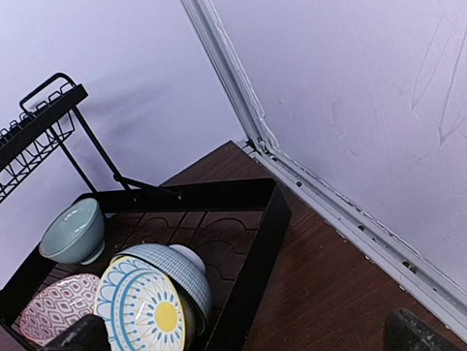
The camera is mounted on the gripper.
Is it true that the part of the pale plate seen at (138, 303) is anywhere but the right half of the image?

yes

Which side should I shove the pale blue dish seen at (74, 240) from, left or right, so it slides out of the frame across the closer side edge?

right

